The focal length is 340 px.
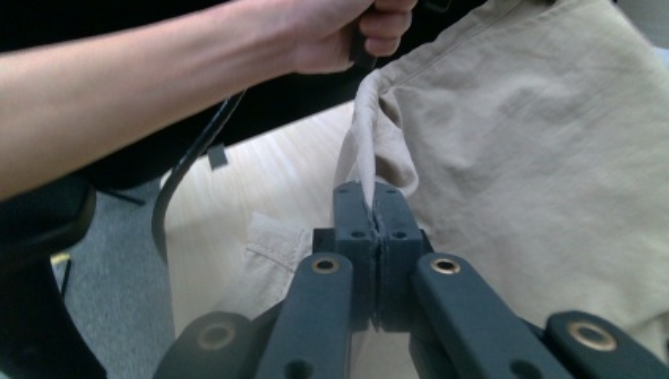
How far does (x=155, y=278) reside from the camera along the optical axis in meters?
1.175

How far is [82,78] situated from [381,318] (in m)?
0.232

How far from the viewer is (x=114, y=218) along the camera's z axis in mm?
1466

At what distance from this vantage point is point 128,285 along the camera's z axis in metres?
1.180

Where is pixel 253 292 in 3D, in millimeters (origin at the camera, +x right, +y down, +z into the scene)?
(-65, 83, 275)

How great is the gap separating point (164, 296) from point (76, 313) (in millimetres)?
313

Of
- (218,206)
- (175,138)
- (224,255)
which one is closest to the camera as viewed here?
(224,255)

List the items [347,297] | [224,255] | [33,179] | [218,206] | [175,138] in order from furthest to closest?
1. [175,138]
2. [218,206]
3. [224,255]
4. [33,179]
5. [347,297]

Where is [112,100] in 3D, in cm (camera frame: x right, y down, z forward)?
(-14.1, -5.6, 21.7)

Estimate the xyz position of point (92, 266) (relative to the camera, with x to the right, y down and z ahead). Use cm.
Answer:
(-90.9, 29.0, 128.1)

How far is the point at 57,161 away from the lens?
22.5 cm

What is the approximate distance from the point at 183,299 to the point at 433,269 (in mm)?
265

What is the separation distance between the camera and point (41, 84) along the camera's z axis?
0.205m

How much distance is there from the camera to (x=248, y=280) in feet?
0.932

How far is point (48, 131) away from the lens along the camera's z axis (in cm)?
21.1

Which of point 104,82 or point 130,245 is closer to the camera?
point 104,82

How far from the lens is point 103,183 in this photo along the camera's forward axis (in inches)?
52.73

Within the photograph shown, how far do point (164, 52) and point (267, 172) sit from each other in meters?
0.189

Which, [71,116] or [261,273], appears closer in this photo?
[71,116]

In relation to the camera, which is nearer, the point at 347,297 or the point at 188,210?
the point at 347,297

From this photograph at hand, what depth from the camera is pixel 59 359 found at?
0.334 meters

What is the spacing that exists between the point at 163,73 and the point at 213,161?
0.691 feet

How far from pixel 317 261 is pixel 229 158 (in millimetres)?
378
